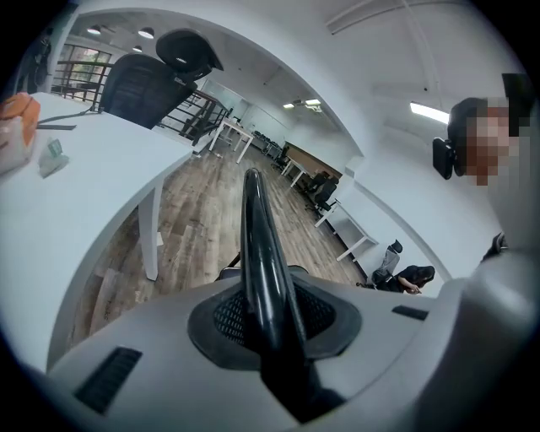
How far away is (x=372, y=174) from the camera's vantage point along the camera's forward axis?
2.709 metres

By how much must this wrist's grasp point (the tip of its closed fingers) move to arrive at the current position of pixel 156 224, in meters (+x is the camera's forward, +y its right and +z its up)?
(0.234, -0.399, 0.010)

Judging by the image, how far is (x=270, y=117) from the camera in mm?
5036

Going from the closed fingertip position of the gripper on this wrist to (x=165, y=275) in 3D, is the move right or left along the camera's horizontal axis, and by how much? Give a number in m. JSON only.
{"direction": "left", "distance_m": 0.657}

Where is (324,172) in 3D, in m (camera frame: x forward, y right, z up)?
(3.751, 1.678, 1.229)

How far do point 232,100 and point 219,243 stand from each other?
22.374 ft

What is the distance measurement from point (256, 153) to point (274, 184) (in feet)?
9.588

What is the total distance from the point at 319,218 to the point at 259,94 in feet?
18.611

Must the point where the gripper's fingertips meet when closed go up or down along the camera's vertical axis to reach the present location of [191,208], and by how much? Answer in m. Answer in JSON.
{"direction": "up", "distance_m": 0.077}

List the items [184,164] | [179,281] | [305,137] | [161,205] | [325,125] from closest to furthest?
[179,281] < [161,205] < [184,164] < [325,125] < [305,137]

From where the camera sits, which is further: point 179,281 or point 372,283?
point 372,283

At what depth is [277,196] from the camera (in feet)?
9.247

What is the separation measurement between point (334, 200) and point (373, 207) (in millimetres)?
1095

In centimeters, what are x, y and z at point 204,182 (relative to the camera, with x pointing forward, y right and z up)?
(155.2, -88.9, 38.1)

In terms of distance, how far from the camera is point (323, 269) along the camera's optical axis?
5.503ft

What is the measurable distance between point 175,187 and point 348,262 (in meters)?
3.234

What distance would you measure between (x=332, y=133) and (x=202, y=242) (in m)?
5.567

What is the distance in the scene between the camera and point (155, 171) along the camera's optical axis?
157 millimetres

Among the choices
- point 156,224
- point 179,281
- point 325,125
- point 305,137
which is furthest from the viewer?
point 305,137

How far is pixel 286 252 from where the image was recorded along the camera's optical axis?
58.95 inches

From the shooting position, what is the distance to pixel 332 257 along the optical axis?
213.2 cm

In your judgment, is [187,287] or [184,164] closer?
[187,287]

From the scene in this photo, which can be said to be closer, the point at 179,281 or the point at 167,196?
the point at 179,281

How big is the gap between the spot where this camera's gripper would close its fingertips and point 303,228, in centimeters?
232.6

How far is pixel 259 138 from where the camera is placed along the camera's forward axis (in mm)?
5504

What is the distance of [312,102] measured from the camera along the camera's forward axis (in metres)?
3.375

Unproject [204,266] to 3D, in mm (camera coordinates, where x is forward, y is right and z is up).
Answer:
(816, -485, -400)
